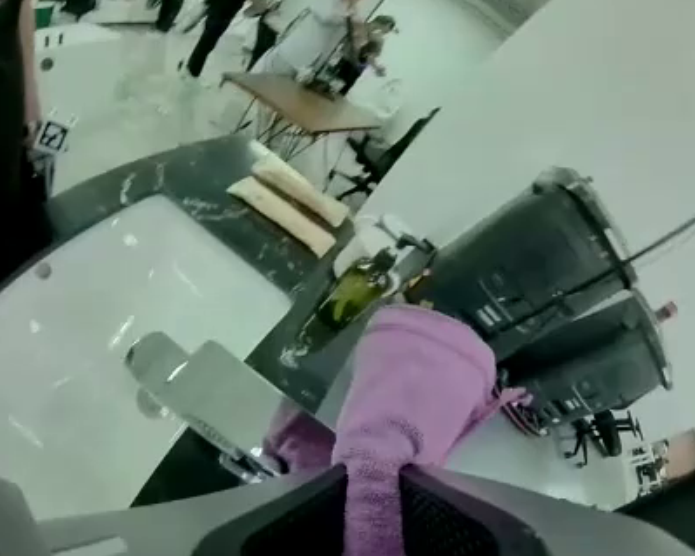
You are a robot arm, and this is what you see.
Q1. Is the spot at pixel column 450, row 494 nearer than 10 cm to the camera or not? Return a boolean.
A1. True

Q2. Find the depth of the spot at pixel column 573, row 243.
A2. Roughly 80.4 cm.

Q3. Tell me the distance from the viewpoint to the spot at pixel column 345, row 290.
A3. Roughly 36.5 cm.

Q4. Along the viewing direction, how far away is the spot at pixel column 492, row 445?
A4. Roughly 117.6 cm.

